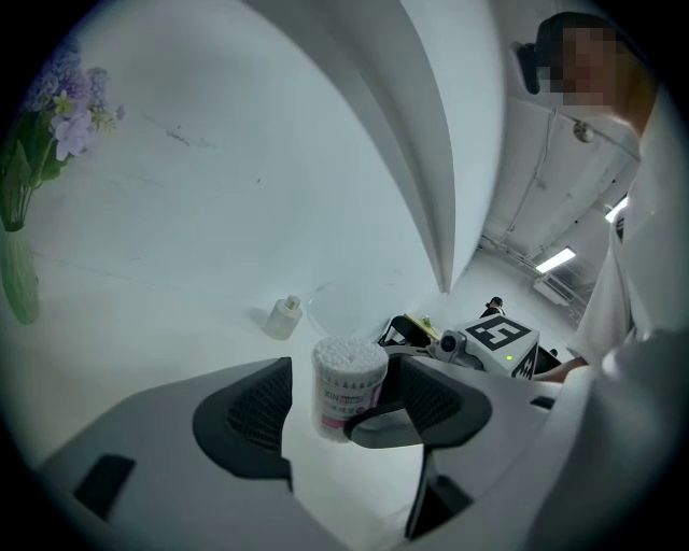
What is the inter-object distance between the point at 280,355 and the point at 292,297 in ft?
0.42

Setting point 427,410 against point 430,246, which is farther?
point 430,246

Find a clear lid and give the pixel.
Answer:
(341, 310)

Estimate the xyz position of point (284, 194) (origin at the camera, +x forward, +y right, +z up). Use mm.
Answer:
(333, -144, 189)

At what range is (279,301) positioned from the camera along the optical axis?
351 mm

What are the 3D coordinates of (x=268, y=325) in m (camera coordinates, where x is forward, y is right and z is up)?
(0.341, -0.181, -0.109)

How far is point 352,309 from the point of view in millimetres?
851

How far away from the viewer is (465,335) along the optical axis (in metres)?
0.14

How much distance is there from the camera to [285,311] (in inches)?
13.32

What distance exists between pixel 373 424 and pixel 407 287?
4.423 feet

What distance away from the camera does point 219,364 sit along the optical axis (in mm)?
208

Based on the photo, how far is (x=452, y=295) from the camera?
3.79m

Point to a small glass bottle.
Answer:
(284, 316)

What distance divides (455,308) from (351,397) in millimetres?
4562

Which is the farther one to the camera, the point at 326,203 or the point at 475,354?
the point at 326,203

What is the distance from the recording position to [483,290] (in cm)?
344.4

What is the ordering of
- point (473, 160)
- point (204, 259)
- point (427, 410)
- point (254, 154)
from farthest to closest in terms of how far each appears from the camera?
point (473, 160) → point (204, 259) → point (254, 154) → point (427, 410)

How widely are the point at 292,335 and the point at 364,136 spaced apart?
575mm

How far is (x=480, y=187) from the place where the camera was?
0.98 meters
